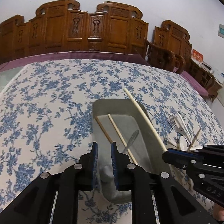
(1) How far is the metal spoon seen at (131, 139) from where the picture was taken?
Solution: 241mm
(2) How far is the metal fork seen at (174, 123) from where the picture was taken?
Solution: 311mm
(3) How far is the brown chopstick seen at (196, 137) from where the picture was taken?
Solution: 284mm
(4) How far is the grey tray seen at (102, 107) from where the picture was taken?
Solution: 261mm
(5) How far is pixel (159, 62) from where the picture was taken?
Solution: 872mm
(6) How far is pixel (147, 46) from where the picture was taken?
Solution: 1057mm
